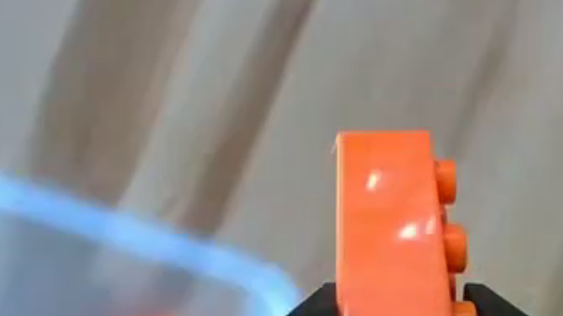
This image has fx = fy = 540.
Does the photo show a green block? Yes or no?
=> No.
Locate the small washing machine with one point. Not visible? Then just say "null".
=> null
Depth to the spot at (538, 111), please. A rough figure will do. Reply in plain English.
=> I'd estimate 29 centimetres.
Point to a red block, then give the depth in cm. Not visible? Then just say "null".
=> (398, 281), 9 centimetres
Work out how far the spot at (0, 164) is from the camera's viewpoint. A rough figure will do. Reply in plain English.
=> Close to 24 centimetres.
